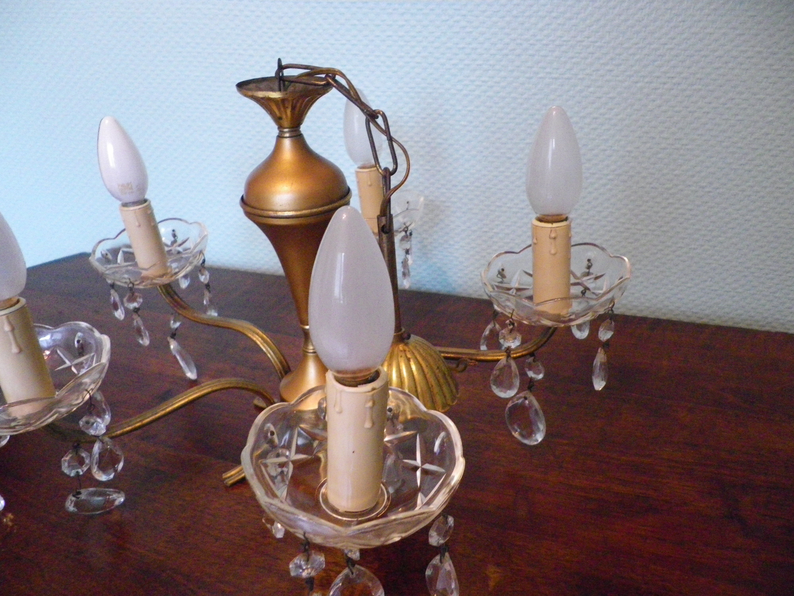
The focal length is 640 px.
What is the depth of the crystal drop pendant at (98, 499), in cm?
41.2
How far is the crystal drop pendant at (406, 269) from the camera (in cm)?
60.8
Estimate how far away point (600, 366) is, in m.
0.432
